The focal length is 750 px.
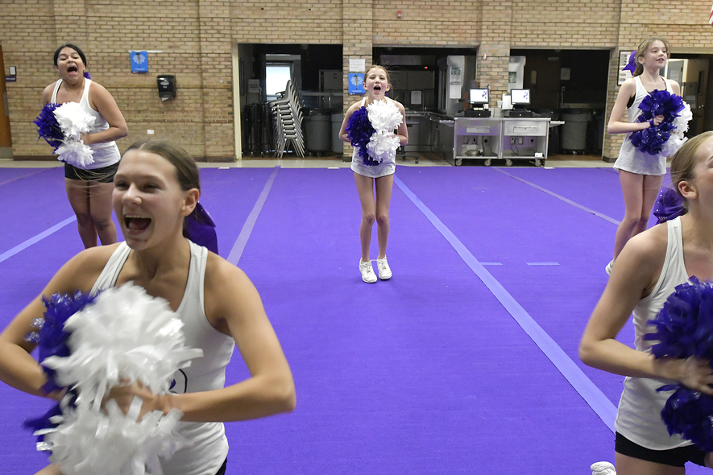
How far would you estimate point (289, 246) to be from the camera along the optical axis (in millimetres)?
7827

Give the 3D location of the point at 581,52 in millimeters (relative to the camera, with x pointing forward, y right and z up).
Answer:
(20559, 6080, 4957)

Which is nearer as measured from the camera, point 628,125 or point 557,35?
point 628,125

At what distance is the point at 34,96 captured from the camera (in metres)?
16.8

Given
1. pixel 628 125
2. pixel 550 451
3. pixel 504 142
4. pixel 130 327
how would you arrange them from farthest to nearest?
1. pixel 504 142
2. pixel 628 125
3. pixel 550 451
4. pixel 130 327

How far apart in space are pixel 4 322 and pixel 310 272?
99.2 inches

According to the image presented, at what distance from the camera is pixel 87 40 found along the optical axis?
54.6 feet

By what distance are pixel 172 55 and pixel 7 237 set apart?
945 cm

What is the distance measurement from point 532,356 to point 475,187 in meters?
8.32

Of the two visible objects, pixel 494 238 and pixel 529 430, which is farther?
pixel 494 238

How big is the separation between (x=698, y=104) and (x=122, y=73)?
1443cm

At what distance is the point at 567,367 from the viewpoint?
4.33m

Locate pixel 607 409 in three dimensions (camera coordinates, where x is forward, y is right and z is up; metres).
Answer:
(3.76, 1.29, -0.88)

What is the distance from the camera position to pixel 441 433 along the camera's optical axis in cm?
350

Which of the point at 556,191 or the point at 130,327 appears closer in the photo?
the point at 130,327

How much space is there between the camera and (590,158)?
60.8 feet

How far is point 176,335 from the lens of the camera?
70.2 inches

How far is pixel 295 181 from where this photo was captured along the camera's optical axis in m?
13.5

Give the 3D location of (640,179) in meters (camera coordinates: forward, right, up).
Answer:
(5.80, 2.20, 0.45)

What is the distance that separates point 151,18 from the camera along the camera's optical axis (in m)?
16.7

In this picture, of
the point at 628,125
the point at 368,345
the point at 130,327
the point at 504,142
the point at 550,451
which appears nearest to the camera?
the point at 130,327

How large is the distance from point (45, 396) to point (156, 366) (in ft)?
0.98

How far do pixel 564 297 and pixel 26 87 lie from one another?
14611 millimetres
